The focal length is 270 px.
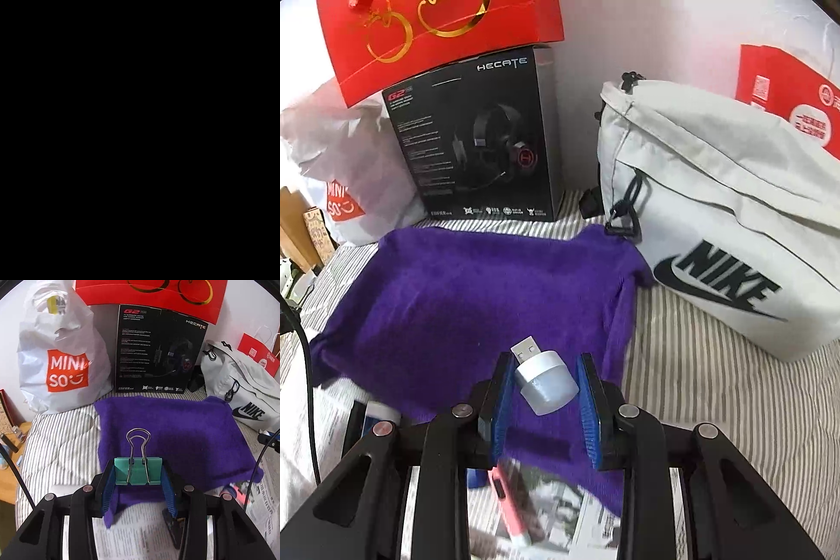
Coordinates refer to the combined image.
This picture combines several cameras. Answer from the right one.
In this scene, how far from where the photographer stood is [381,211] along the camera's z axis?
33.1 centimetres

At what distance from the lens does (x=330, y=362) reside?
200 millimetres

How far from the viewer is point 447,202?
1.195 ft

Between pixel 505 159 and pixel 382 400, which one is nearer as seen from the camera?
pixel 382 400

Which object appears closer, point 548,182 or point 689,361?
point 689,361

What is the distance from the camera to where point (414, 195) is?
0.367 meters

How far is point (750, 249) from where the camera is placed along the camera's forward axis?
0.171m

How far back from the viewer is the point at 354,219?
1.022ft

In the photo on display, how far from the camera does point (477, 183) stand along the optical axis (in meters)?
0.331

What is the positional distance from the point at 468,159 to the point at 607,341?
0.275m

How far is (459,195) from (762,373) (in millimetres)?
441

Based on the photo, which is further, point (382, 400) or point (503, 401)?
point (382, 400)

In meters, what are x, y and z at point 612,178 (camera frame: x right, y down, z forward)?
(0.050, -0.097, 0.235)

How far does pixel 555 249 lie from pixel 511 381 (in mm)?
194

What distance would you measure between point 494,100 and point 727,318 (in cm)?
33.3

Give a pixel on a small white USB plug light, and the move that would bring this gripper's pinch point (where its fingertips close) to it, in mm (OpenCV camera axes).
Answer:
(547,381), offset (1, -2, -25)

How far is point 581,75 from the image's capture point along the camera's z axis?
27.6cm

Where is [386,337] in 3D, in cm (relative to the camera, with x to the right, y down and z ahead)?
(-20.0, 6.5, 25.3)
